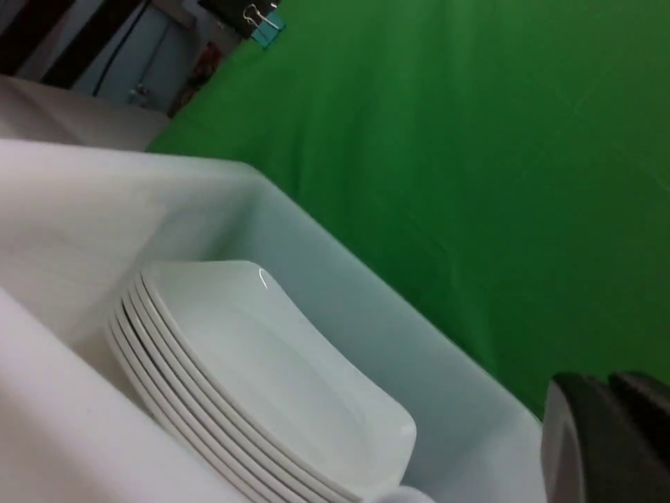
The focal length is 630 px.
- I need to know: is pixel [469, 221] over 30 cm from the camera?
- Yep
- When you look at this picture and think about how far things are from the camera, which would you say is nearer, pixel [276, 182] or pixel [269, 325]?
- Pixel [269, 325]
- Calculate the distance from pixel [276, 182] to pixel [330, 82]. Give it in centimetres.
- Approximately 11 cm
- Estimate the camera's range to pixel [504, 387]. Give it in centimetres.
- Approximately 67 cm
